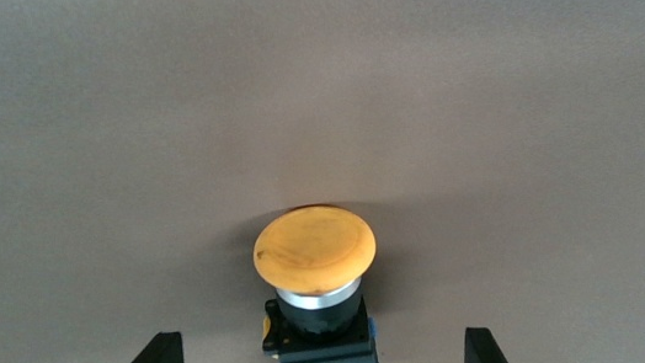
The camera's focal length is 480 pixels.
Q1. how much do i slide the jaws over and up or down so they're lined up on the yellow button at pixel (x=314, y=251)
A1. left by 0.3 centimeters, up by 3.5 centimeters

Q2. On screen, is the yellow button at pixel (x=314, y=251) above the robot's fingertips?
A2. yes

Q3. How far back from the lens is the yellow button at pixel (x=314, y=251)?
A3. 14.8 centimeters

